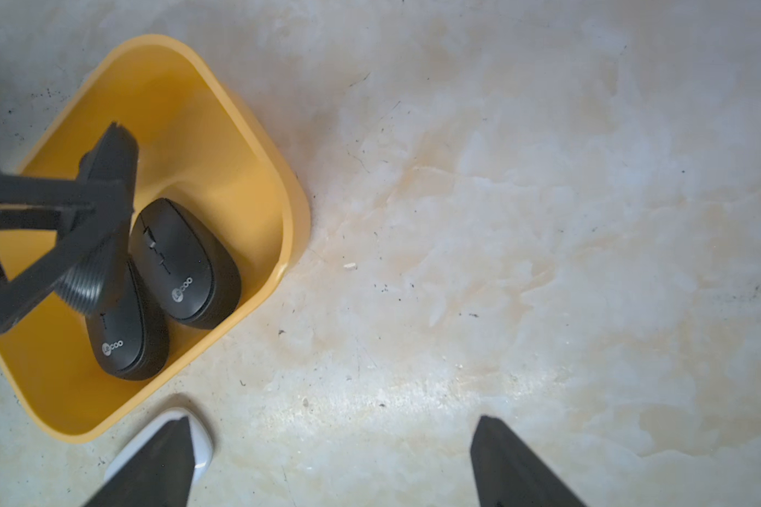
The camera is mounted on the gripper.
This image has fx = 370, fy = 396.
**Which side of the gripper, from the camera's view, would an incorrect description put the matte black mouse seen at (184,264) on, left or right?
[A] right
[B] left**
[A] right

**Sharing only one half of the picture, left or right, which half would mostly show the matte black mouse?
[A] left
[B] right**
[A] left

